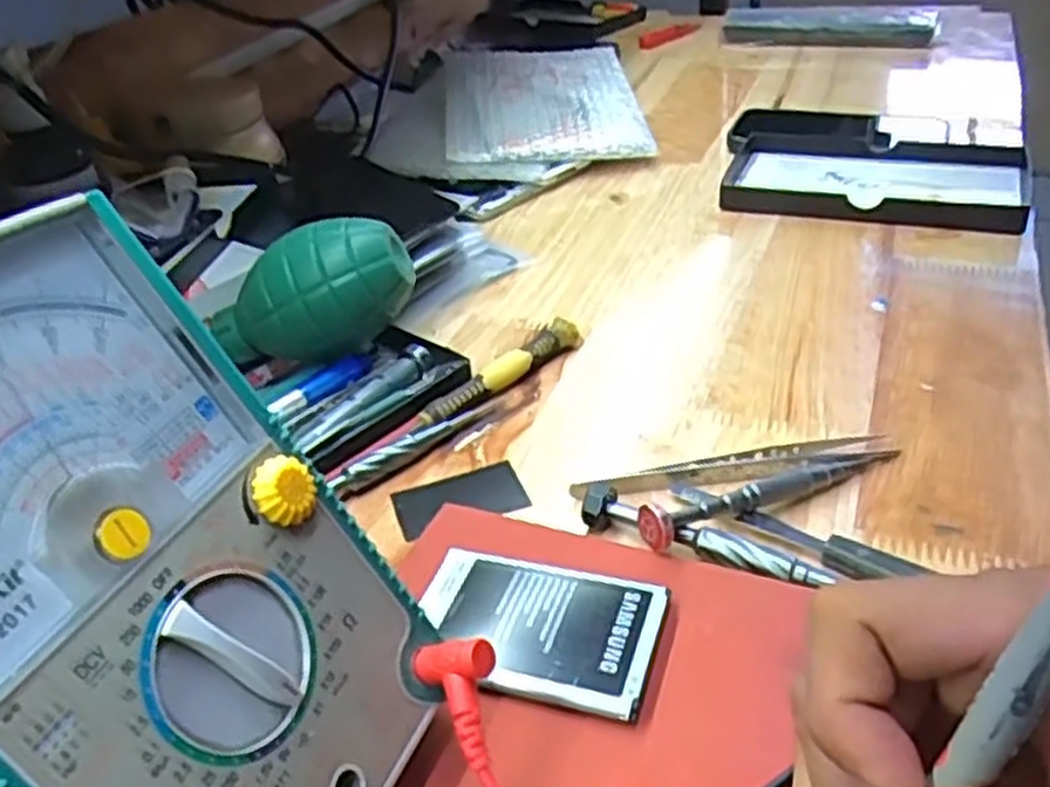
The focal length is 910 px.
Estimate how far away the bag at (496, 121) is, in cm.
72.2
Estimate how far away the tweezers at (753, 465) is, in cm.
36.5
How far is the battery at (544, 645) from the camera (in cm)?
29.5
